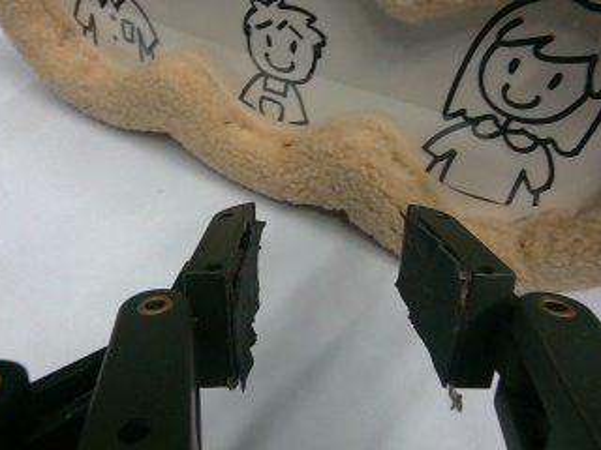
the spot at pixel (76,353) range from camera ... 14.2 cm
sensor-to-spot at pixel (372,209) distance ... 15.9 cm
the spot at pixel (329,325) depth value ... 15.3 cm
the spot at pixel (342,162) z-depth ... 15.4 cm
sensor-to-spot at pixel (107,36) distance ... 19.1 cm
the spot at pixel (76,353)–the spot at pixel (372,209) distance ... 12.0 cm
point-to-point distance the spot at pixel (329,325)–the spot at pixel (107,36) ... 16.8 cm
